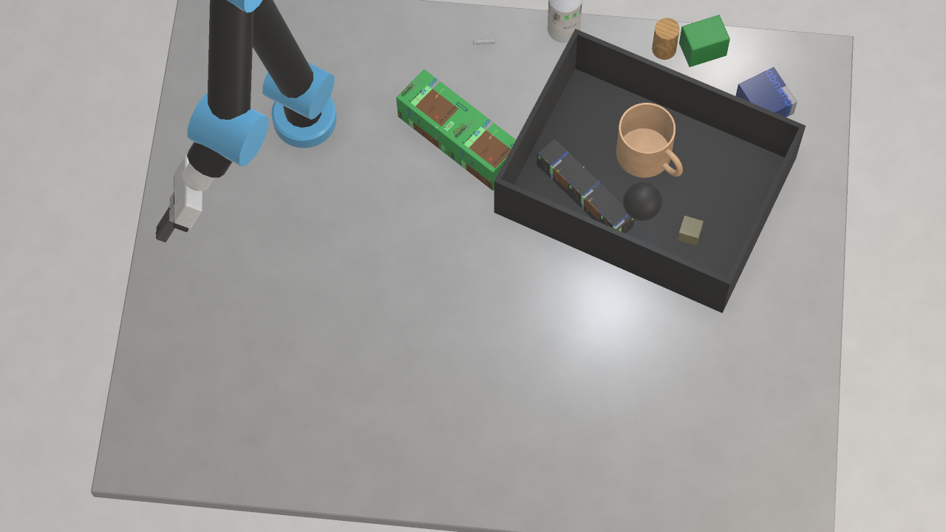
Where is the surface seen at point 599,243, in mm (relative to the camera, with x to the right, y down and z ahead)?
(198, -35, 3385)

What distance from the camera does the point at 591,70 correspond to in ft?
11.636

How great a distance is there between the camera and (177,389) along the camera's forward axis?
3362 millimetres

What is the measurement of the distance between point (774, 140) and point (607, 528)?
0.691 m

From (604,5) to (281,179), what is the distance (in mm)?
1108

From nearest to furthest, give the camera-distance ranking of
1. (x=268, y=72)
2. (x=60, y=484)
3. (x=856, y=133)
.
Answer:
(x=268, y=72), (x=60, y=484), (x=856, y=133)

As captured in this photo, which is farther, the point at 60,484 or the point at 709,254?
the point at 60,484

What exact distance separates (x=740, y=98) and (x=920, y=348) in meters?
0.889

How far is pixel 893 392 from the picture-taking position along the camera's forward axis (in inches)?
159.03

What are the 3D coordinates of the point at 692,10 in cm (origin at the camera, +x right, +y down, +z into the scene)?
(44.4, -51.6, 435.7)

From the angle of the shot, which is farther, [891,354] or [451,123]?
[891,354]

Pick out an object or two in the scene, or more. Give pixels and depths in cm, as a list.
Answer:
- block (690, 230): 341.9 cm
- cylinder (665, 38): 351.2 cm

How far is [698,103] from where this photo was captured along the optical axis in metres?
3.476

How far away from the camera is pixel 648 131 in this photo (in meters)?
3.517

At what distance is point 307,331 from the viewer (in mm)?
3397

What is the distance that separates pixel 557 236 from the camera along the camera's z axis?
343.6cm

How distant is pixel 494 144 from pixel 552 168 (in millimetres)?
100

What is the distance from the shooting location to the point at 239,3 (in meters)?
2.916
